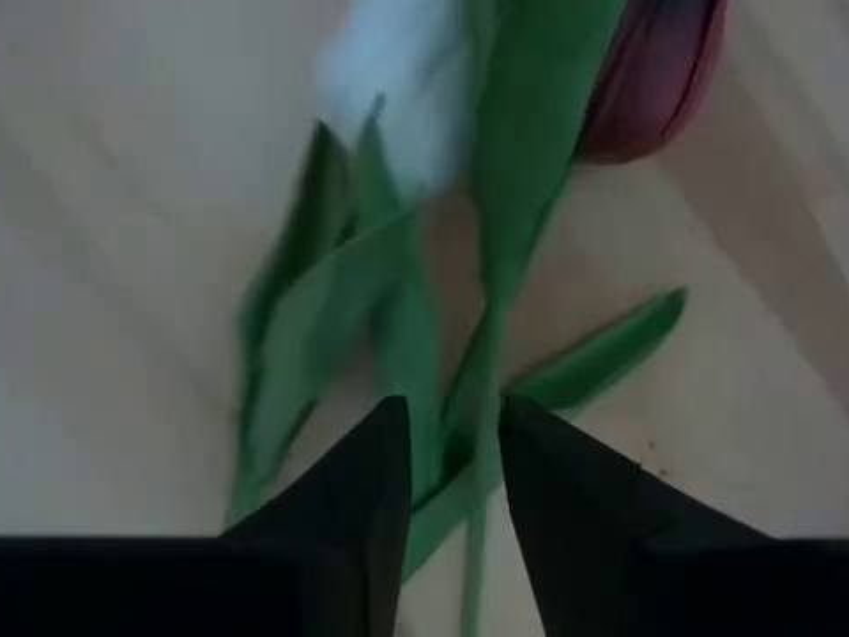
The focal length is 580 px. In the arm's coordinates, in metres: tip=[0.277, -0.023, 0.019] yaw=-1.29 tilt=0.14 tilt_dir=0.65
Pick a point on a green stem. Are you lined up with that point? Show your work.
Green stem: at (487, 383)
Going straight down, the gripper lands at: (458, 380)
Offset right in the image: about 0.006 m
Offset up in the image: about -0.001 m
Image right, in the arm's axes = (cos(yaw), sin(yaw)) = (cos(-1.29), sin(-1.29)) = (0.277, -0.961)
Image up, in the arm's axes = (-sin(yaw), cos(yaw)) = (0.961, 0.277)
Move = offset right * image right + offset up * image up = 0.006 * (0.277, -0.961) + (-0.001) * (0.961, 0.277) = (0.001, -0.006) m
Goal = tip + move = (0.277, -0.023) + (0.001, -0.006) = (0.278, -0.029) m
Distance to move = sqrt(0.001^2 + (-0.006)^2) = 0.006 m
Lined up (within 0.02 m)? 0.006 < 0.02, so yes
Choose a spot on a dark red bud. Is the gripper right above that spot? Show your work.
Dark red bud: at (653, 71)
Going straight down, the gripper lands at: (458, 380)
Offset right in the image: about 0.033 m
Offset up in the image: about 0.062 m
Image right, in the arm's axes = (cos(yaw), sin(yaw)) = (cos(-1.29), sin(-1.29)) = (0.277, -0.961)
Image up, in the arm's axes = (-sin(yaw), cos(yaw)) = (0.961, 0.277)
Move = offset right * image right + offset up * image up = 0.033 * (0.277, -0.961) + 0.062 * (0.961, 0.277) = (0.069, -0.015) m
Goal = tip + move = (0.277, -0.023) + (0.069, -0.015) = (0.346, -0.038) m
Distance to move = sqrt(0.069^2 + (-0.015)^2) = 0.071 m
Lined up (within 0.02 m)? 0.071 >= 0.02, so no
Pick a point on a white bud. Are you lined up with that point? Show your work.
White bud: at (393, 80)
Going straight down, the gripper lands at: (458, 380)
Offset right in the image: about -0.014 m
Offset up in the image: about 0.060 m
Image right, in the arm's axes = (cos(yaw), sin(yaw)) = (cos(-1.29), sin(-1.29)) = (0.277, -0.961)
Image up, in the arm's axes = (-sin(yaw), cos(yaw)) = (0.961, 0.277)
Move = offset right * image right + offset up * image up = -0.014 * (0.277, -0.961) + 0.060 * (0.961, 0.277) = (0.054, 0.030) m
Goal = tip + move = (0.277, -0.023) + (0.054, 0.030) = (0.331, 0.007) m
Distance to move = sqrt(0.054^2 + 0.030^2) = 0.062 m
Lined up (within 0.02 m)? 0.062 >= 0.02, so no
